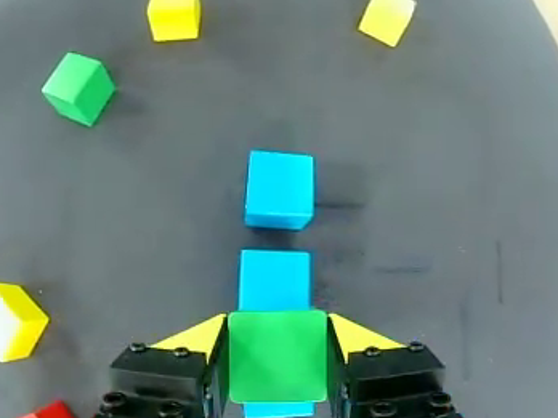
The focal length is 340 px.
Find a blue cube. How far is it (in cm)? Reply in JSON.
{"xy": [281, 176], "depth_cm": 15.4}
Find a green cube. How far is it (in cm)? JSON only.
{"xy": [276, 348], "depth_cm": 9.4}
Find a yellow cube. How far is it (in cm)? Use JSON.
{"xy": [392, 8], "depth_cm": 20.3}
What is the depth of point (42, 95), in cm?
18.0
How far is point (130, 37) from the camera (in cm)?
20.1
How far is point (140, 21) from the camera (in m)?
0.206
